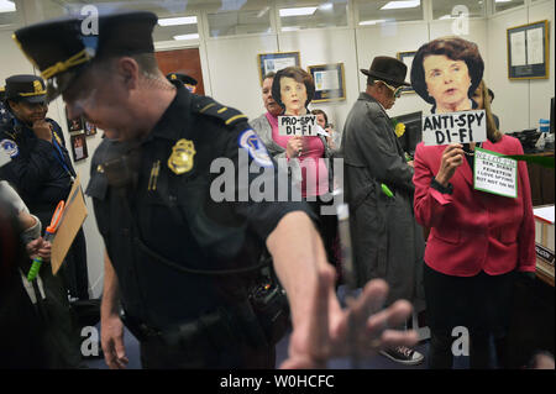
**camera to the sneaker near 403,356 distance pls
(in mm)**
about 2789 millimeters

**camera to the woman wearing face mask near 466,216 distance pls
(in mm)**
about 2837 millimeters

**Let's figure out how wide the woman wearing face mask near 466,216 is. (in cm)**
about 50.8 centimeters

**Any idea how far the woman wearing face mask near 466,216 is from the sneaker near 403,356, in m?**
about 0.669 meters

